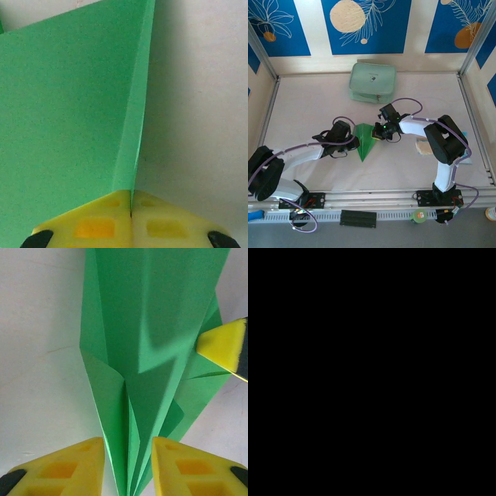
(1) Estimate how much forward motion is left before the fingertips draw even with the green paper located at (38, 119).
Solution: 2.0 centimeters
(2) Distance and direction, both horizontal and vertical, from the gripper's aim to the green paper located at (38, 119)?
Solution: left: 3.7 centimeters and up: 2.5 centimeters
